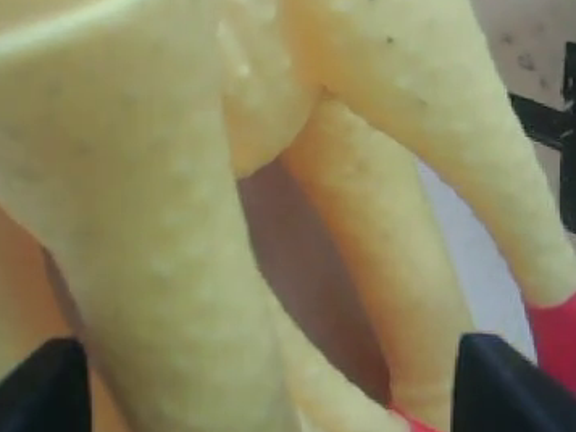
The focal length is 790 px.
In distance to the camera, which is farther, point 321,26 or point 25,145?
point 321,26

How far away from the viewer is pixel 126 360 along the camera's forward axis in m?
0.11

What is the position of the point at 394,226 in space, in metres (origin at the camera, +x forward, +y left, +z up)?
(0.200, -0.027, -0.003)

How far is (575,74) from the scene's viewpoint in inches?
8.98

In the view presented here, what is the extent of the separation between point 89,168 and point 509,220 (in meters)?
0.09

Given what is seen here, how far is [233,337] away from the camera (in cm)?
10.7

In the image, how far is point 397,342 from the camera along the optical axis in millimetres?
206

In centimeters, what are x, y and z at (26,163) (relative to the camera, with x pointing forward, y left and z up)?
(9.2, 3.0, 0.6)

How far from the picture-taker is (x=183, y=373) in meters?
0.10

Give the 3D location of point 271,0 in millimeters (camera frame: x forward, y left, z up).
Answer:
(121, 2, 33)

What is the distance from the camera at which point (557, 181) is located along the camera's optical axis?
0.25 meters

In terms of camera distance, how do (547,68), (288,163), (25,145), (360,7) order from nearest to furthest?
1. (25,145)
2. (360,7)
3. (288,163)
4. (547,68)

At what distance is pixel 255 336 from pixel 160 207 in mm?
25

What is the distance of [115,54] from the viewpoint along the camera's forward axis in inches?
3.41

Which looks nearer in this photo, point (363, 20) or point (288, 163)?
point (363, 20)

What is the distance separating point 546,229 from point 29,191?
102 millimetres

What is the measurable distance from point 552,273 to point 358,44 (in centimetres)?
6.4

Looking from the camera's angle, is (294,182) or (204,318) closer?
(204,318)

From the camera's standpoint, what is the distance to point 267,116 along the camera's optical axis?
0.427ft

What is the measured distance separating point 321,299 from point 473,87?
0.12 metres

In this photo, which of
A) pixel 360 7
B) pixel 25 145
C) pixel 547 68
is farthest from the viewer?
pixel 547 68

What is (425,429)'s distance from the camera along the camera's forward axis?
0.18 metres
